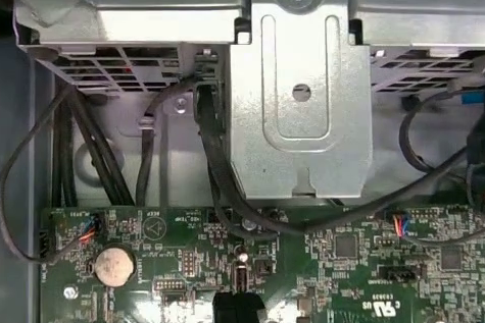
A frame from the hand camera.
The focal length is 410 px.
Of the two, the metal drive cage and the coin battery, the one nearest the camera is the metal drive cage.
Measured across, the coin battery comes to 2.0 cm.
